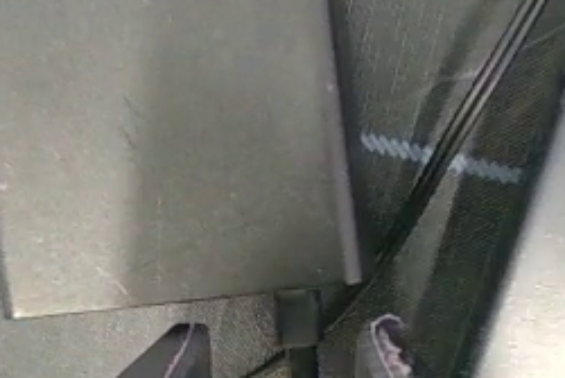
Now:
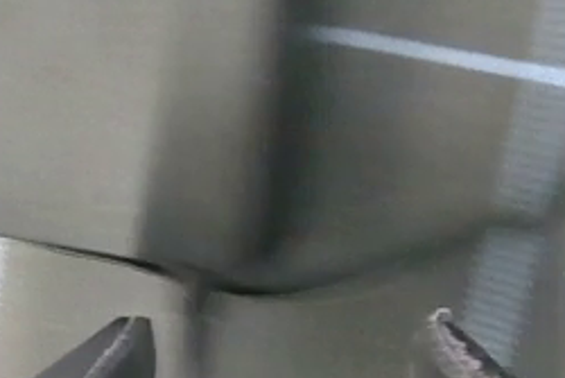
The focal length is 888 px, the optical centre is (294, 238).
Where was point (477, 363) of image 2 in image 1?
on the gripper
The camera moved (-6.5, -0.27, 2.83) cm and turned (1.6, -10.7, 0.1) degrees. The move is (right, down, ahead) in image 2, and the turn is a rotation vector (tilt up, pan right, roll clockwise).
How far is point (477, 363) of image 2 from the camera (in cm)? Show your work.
In image 1: it moves with the camera, so can't triangulate
Depth by eye ~ 12.5 cm
